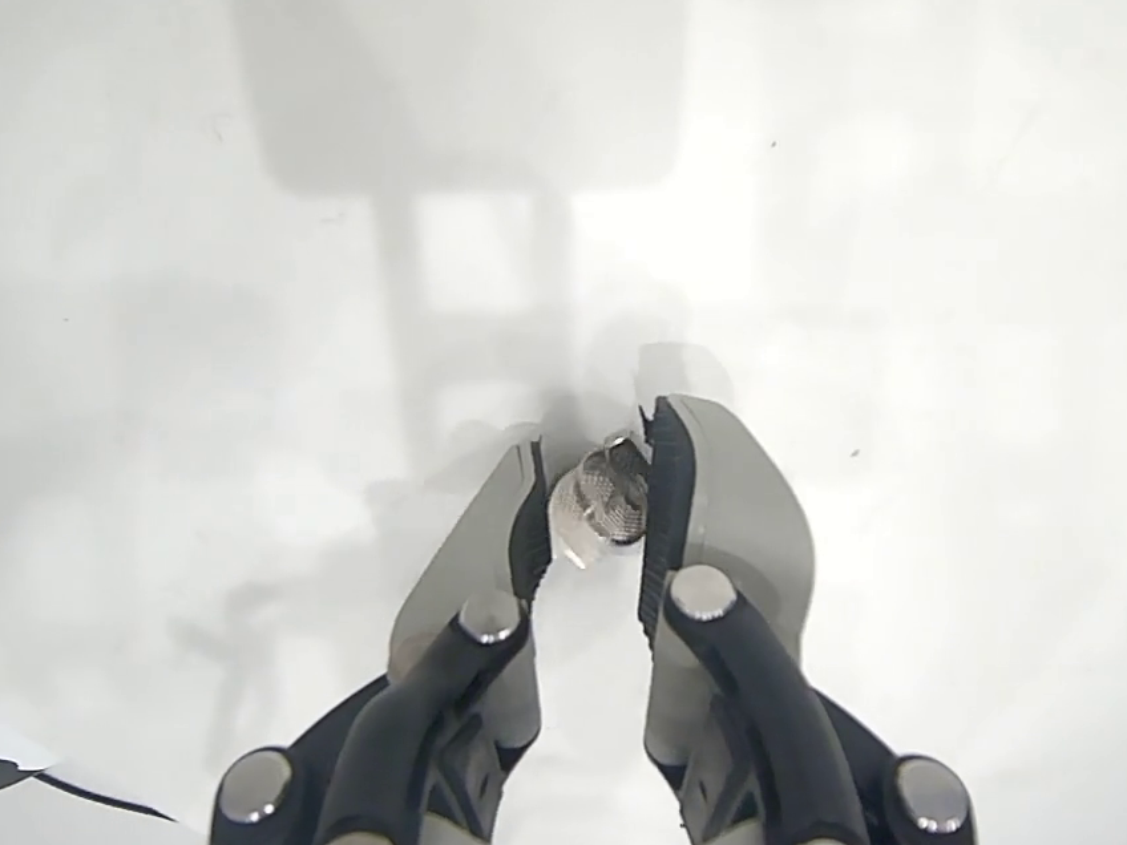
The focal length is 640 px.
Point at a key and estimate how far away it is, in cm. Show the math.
Location: (597, 514)
Edges: (581, 461), (623, 547)
Apparent size = √((623 - 581)² + (547 - 461)²) = 96 px
Physical size ≈ 1.9 cm
Distance from the camera = focal length × physical size / apparent size = 640 × 1.9 / 96 = 12.7 cm
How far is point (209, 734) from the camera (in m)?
0.169
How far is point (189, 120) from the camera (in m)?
0.100
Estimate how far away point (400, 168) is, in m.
0.107
